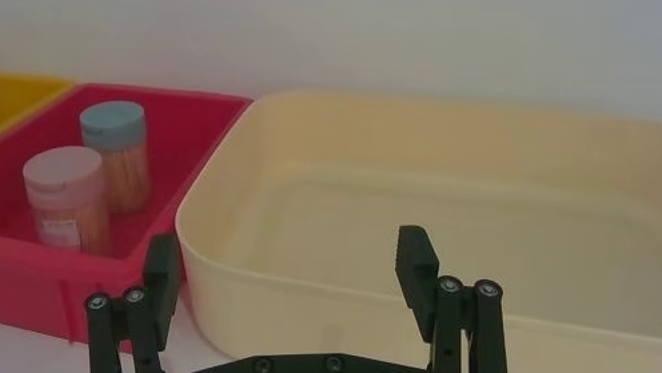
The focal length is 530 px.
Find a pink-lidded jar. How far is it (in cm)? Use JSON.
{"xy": [66, 177], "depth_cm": 32.8}
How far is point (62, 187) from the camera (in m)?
0.324
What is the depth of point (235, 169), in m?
0.408
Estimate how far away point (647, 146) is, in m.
0.413
